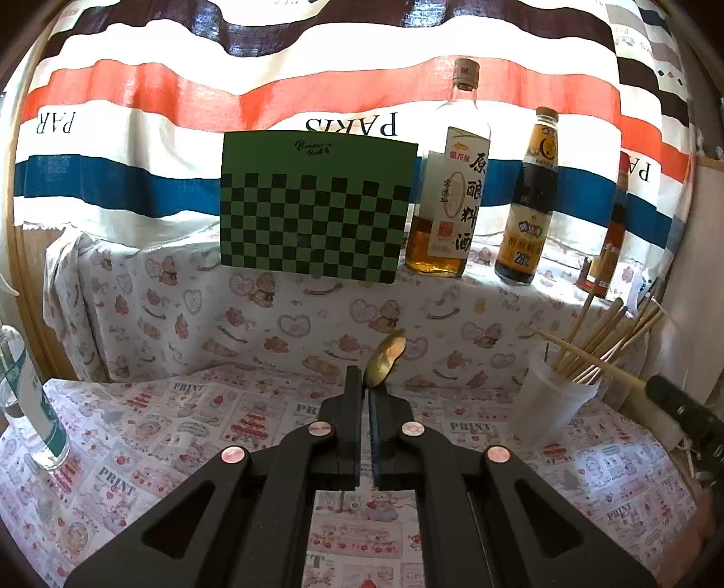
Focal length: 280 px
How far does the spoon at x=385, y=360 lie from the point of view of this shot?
Approximately 11.4 cm

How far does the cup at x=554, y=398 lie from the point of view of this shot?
Approximately 22.2 cm

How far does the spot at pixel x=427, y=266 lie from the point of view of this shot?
Approximately 29.4 cm

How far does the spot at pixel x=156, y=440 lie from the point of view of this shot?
Approximately 20.2 cm

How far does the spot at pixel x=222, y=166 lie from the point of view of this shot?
Approximately 20.9 cm

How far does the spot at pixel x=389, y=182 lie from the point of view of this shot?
Approximately 21.9 cm

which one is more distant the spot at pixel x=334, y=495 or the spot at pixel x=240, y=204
The spot at pixel x=240, y=204

